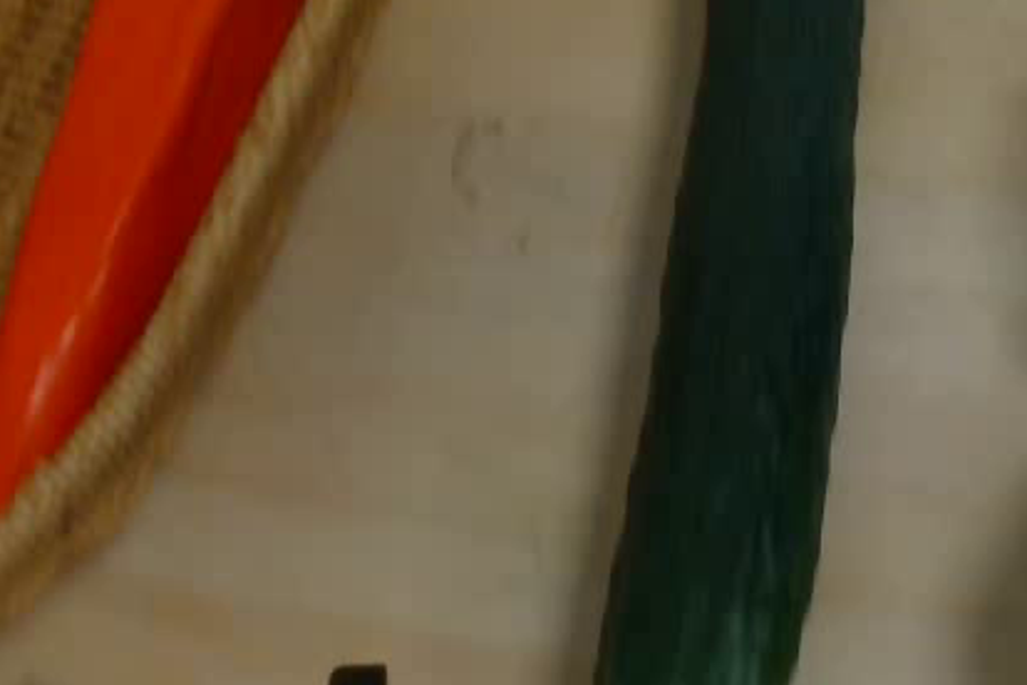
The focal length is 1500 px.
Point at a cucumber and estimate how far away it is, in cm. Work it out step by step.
Location: (715, 557)
Opposite edges: (650, 380), (834, 410)
Size in pixels = sqrt((834 - 650)**2 + (410 - 380)**2) = 186 px
True size ~ 3.8 cm
Distance from the camera = focal length * true size / size in pixels = 1500 * 3.8 / 186 = 30.6 cm
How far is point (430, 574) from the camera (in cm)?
33.0
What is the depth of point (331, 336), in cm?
35.1
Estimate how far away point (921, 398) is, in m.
0.332
